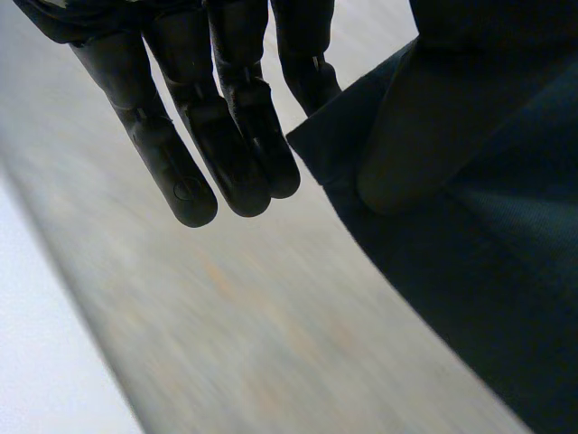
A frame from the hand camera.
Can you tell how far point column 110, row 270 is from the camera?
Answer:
59.0 centimetres
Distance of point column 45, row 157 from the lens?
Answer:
63.5 centimetres
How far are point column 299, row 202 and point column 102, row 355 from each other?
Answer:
40.4 centimetres
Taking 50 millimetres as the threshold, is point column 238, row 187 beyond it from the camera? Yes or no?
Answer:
Yes
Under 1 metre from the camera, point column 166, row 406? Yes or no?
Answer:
Yes
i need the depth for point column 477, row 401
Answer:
48.4 centimetres
